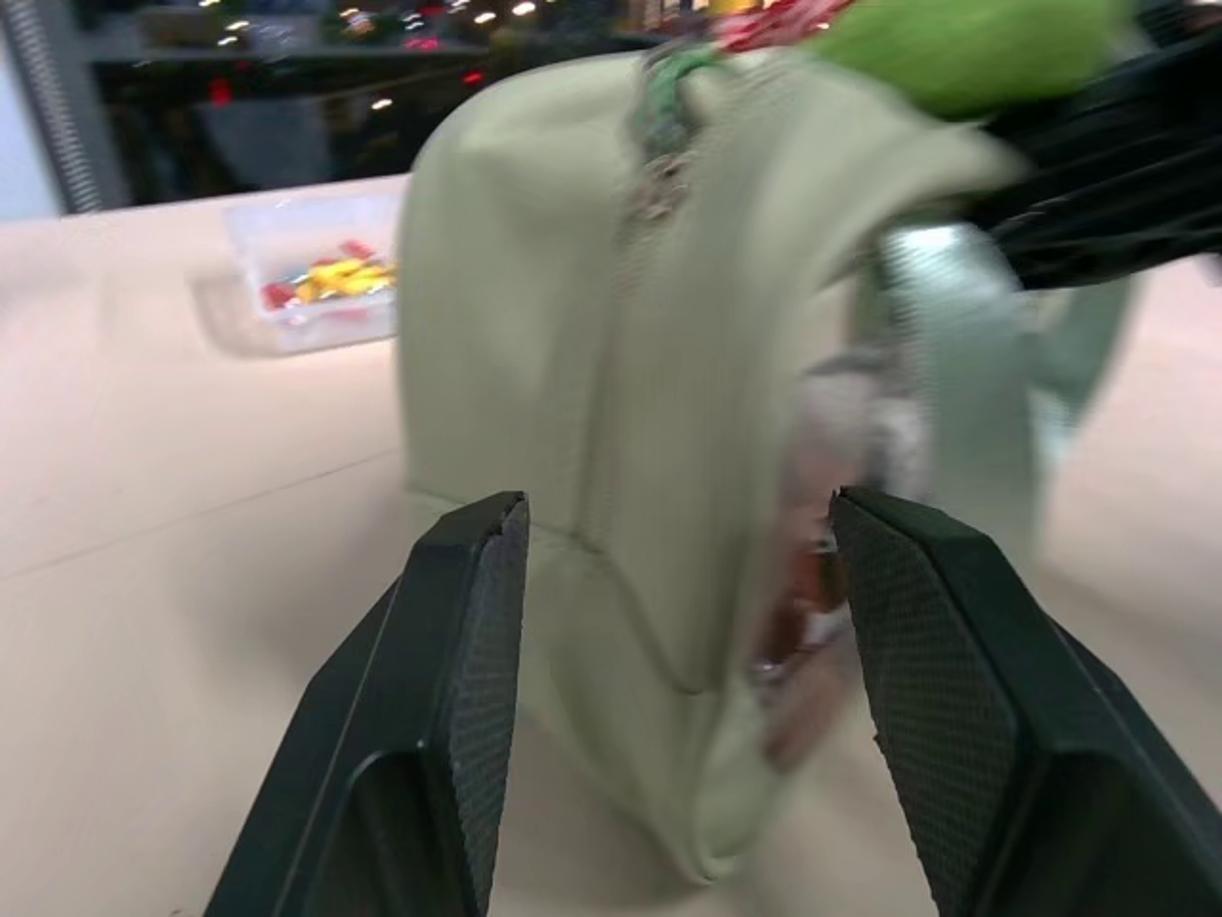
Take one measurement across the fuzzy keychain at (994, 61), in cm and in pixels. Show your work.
Actual size ≈ 4.3 cm
Opposite edges: (829, 61), (1112, 61)
Size in the image = 1112 − 829 = 283 px
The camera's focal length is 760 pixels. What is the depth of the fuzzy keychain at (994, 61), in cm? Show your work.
Distance from the camera = focal length × actual size / size in the image = 760 × 4.3 / 283 = 11.5 cm
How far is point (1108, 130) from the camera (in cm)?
12.0
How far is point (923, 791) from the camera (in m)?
0.074
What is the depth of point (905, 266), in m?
0.116
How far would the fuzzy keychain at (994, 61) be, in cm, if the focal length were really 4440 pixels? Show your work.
Distance from the camera = focal length × actual size / size in the image = 4440 × 4.3 / 283 = 67.5 cm
